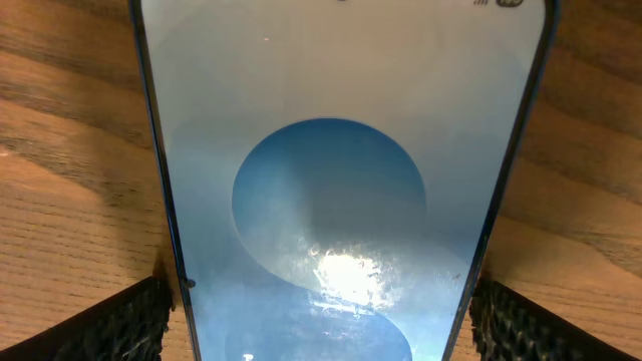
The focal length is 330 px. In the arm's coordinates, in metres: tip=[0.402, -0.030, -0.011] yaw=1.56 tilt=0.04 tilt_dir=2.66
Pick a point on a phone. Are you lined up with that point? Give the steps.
Phone: pixel (337, 105)
Where the gripper would land: (320, 296)
Gap right in the image ≈ 0.003 m
Gap up in the image ≈ 0.055 m
Image right, in the arm's axes = (cos(yaw), sin(yaw)) = (cos(1.56), sin(1.56)) = (0.011, 1.000)
Image up, in the arm's axes = (-sin(yaw), cos(yaw)) = (-1.000, 0.011)
Move = gap right · image right + gap up · image up = 0.003 · (0.011, 1.000) + 0.055 · (-1.000, 0.011) = (-0.055, 0.004) m
New position = tip + move = (0.402, -0.030) + (-0.055, 0.004) = (0.347, -0.026) m
Distance to move = √((-0.055)² + 0.004²) = 0.055 m
Lined up (within 0.02 m)? 0.055 ≥ 0.02, so no
